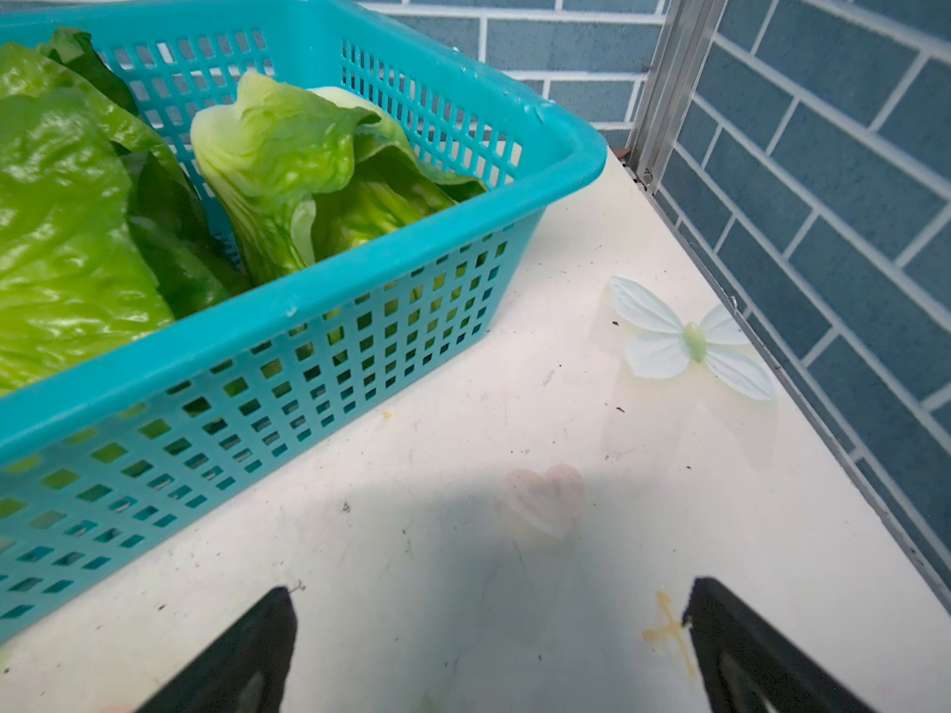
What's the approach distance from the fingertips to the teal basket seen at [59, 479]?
That'd be 0.018 metres.
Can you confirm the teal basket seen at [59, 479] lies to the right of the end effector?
no
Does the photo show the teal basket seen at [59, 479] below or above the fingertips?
In the photo, the teal basket seen at [59, 479] is above the fingertips.
